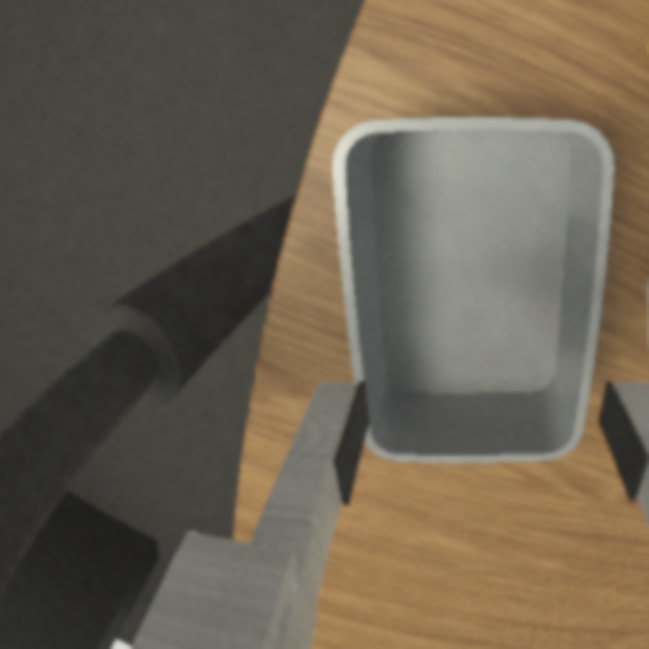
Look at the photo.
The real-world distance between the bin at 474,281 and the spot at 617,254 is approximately 9 centimetres.
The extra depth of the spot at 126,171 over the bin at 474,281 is 100 centimetres.
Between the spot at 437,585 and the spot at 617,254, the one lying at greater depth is the spot at 437,585.
